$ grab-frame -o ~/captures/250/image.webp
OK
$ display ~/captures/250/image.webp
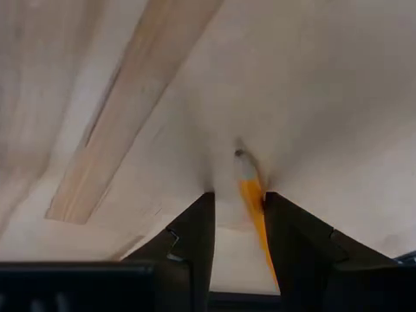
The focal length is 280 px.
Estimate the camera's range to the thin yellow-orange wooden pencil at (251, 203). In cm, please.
Roughly 11.7 centimeters.
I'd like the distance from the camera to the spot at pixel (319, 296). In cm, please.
Roughly 6.1 centimeters.
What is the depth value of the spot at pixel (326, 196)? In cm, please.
Roughly 12.6 centimeters.
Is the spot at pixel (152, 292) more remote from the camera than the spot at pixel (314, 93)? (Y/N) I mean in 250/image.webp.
N.
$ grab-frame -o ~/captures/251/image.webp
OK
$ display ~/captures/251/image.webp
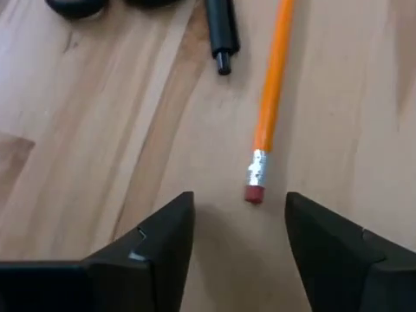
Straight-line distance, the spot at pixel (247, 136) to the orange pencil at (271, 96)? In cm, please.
Roughly 2.1 centimeters.
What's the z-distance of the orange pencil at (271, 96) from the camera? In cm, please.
Roughly 12.1 centimeters.
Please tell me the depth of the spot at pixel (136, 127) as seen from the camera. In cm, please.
Roughly 12.1 centimeters.
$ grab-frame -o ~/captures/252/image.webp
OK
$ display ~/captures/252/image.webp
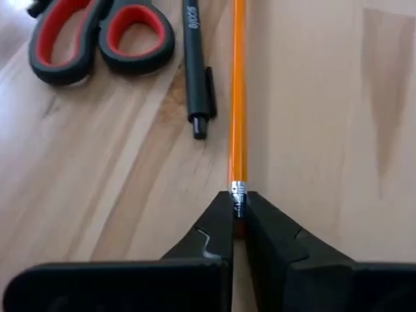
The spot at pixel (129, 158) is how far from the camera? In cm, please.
Roughly 12.0 centimeters.
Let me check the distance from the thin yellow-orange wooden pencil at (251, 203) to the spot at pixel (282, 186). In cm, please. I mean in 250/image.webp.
Roughly 1.4 centimeters.
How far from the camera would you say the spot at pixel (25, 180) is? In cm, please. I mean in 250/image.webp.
Roughly 9.5 centimeters.
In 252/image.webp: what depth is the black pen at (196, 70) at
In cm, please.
Roughly 12.8 centimeters.
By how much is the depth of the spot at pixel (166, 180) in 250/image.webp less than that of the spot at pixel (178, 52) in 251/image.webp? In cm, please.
2.9 centimeters.
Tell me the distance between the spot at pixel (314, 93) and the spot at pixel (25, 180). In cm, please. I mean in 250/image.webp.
Roughly 9.5 centimeters.
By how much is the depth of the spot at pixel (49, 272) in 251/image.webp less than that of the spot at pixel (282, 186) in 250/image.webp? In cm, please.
8.0 centimeters.
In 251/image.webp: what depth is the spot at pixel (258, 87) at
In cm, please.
Roughly 12.7 centimeters.
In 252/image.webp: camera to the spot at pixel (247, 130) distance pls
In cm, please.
Roughly 12.5 centimeters.
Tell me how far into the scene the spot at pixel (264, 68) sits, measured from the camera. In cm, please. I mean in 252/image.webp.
Roughly 14.1 centimeters.
